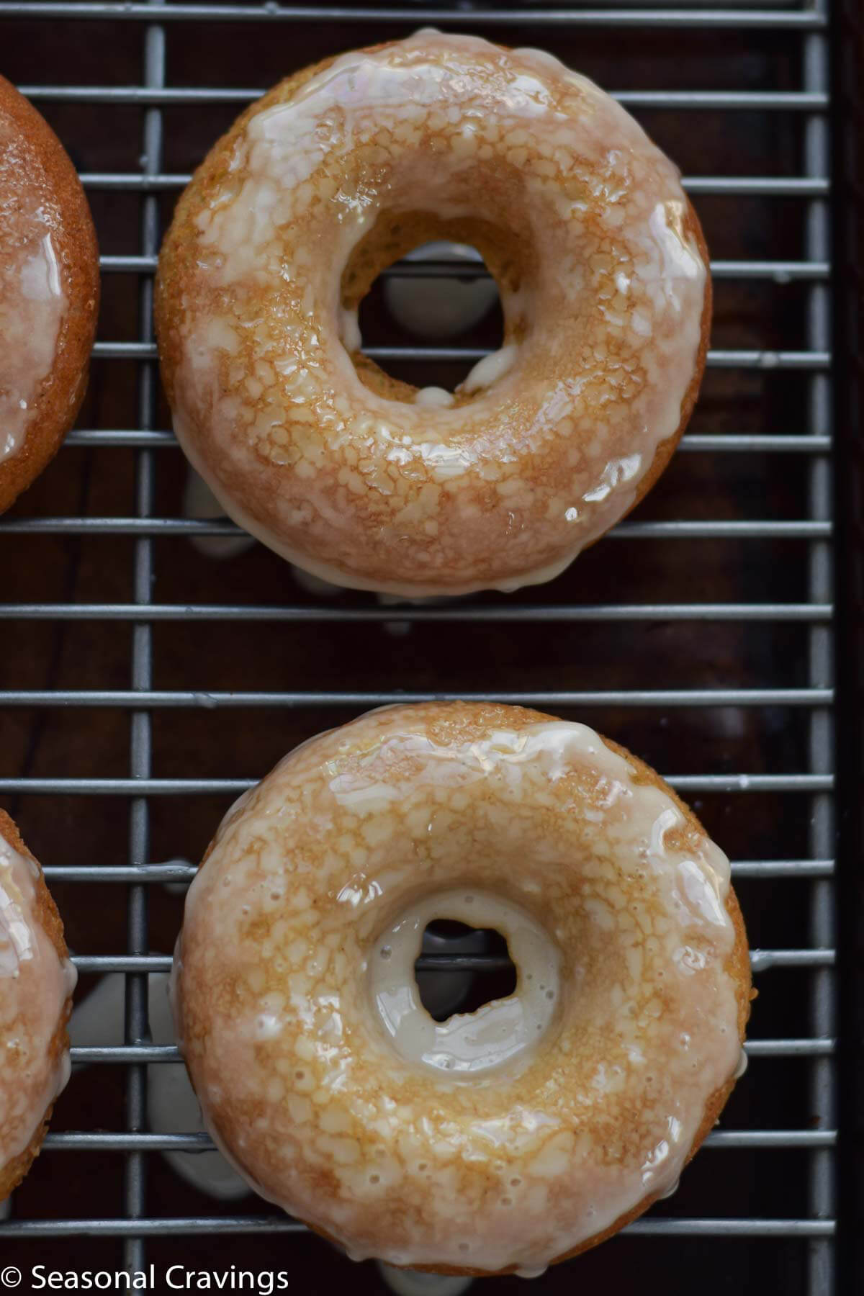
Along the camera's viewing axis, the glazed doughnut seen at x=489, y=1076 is 27.1 cm out.
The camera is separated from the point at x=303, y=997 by 26.3 cm.
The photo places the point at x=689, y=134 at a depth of 31.1 cm.
